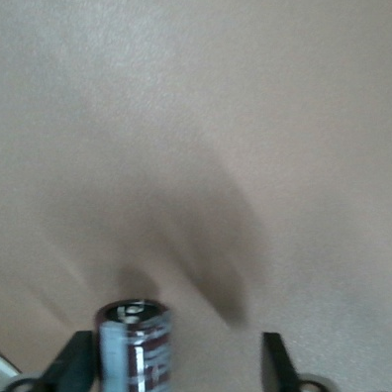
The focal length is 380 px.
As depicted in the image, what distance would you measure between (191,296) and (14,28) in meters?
0.132

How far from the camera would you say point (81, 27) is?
156mm

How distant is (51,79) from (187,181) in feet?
0.226

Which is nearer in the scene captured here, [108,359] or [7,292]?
[108,359]

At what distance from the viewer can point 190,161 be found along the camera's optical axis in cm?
16.3

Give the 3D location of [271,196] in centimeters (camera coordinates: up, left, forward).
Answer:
(0.0, -3.3, 16.5)

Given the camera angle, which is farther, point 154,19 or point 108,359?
point 154,19

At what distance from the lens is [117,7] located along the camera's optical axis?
0.155 m

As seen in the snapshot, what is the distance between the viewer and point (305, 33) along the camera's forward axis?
159mm

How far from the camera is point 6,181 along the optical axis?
16.1 centimetres

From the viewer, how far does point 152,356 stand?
136 mm

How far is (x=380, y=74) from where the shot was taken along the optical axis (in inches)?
6.35

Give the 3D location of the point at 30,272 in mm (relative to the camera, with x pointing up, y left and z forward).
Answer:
(-33, 72, 166)

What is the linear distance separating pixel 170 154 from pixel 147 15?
5.5 centimetres

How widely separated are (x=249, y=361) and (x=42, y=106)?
0.144 meters

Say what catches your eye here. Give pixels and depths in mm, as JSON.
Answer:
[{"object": "capacitor", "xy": [135, 380], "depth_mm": 135}]

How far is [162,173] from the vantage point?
0.163m
